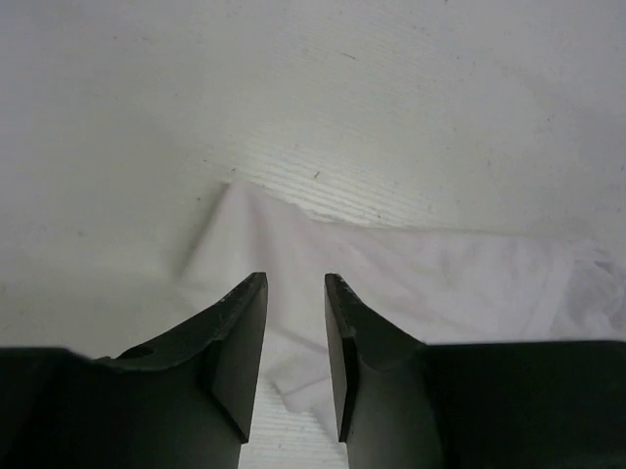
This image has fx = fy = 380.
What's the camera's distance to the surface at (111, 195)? 21.5 centimeters
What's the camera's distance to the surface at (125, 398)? 4.3 centimeters
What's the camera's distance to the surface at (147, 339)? 22.3 centimeters
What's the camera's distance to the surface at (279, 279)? 24.9 centimeters
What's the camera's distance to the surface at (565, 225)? 33.4 centimeters
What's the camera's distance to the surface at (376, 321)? 9.2 centimeters
